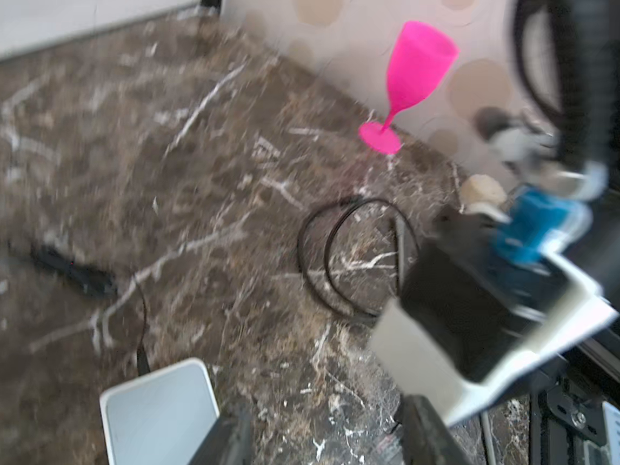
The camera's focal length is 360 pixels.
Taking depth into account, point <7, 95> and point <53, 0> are 17.5 cm apart.
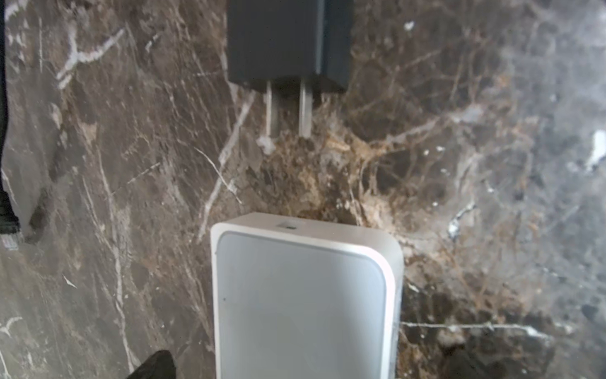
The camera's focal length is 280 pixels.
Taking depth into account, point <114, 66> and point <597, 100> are 19.9 cm apart.
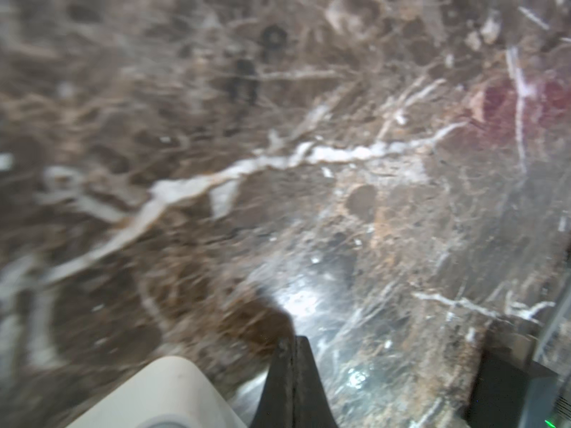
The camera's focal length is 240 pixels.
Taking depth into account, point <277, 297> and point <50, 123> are 8.5 cm apart.
